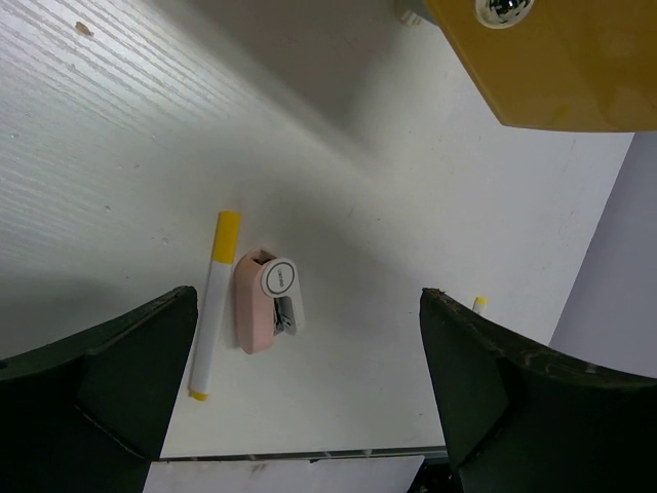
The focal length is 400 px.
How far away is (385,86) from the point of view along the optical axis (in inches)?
11.95

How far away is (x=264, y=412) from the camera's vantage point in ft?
1.018

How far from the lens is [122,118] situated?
7.67 inches

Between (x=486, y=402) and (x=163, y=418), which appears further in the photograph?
(x=163, y=418)

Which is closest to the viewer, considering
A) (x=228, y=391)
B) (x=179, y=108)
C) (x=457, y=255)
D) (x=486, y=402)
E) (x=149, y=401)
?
(x=486, y=402)

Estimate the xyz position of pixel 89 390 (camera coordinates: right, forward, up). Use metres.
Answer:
(-0.048, 0.082, -0.029)

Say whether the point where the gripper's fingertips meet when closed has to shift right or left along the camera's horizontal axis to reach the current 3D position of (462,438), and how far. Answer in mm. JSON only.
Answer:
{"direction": "right", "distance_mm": 42}

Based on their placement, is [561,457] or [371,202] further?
[371,202]

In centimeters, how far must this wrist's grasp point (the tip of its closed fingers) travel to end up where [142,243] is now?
11.5

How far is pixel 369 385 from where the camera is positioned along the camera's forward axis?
395mm

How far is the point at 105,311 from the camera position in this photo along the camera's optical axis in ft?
0.700

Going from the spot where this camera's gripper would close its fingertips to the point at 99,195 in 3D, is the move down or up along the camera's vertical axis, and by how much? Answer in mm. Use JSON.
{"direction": "up", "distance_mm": 44}

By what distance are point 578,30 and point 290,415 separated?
0.309m

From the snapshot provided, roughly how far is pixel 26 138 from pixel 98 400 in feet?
0.470

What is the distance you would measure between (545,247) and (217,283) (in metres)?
0.549

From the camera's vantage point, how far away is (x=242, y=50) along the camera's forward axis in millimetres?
225

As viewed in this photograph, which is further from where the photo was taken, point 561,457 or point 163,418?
point 163,418

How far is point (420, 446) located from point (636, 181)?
70.2 cm

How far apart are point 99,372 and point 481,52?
19.3cm

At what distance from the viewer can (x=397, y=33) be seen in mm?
298

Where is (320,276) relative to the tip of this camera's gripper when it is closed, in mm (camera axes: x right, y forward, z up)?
(5, 163, -4)

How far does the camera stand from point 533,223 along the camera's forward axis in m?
0.559

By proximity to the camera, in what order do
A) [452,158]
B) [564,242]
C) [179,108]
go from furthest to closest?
[564,242] → [452,158] → [179,108]

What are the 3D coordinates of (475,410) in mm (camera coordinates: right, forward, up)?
(37, 95, -38)

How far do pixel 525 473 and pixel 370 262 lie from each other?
273mm

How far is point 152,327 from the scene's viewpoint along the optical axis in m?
0.111

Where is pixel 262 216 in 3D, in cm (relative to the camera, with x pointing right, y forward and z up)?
(-3.8, 26.2, 2.2)
